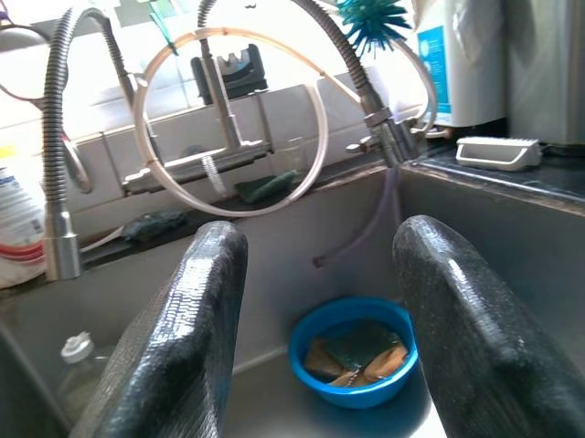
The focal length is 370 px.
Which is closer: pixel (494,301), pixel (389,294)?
Pixel (494,301).
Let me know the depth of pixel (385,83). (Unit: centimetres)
50.9cm.
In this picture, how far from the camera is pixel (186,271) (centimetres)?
6.8cm.
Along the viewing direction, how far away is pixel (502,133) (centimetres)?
42.8cm.
